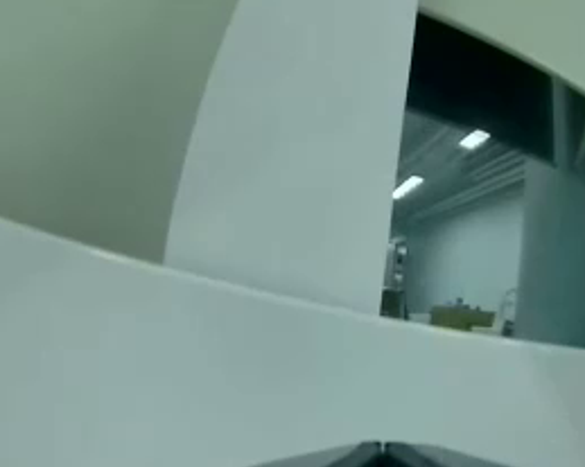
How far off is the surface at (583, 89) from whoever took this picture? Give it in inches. Approximately 23.6 in.
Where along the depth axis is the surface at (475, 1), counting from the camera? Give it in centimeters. I'd estimate 58.3 cm.
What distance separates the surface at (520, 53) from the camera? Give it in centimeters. Close to 58.2 cm.
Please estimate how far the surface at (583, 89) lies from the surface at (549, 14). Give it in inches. Around 8.1 in.
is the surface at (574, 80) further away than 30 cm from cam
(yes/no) yes
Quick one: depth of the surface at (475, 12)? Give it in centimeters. 57.8 cm.
